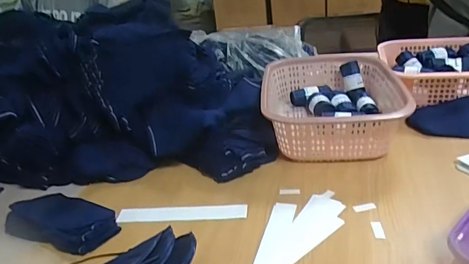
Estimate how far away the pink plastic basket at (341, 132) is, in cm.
86.5
